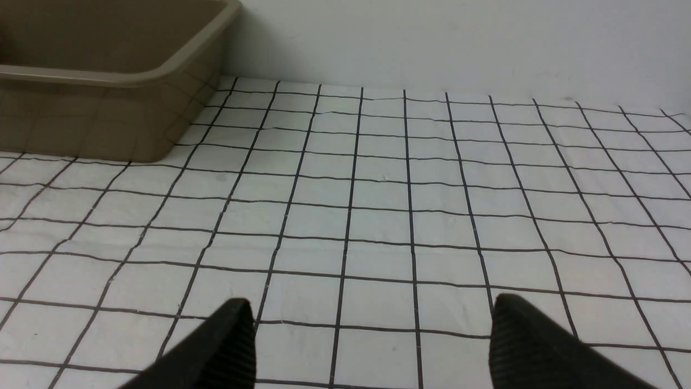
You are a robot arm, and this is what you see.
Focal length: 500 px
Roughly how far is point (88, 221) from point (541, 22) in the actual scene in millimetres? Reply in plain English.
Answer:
460 mm
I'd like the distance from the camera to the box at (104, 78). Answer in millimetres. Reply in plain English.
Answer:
364 mm.
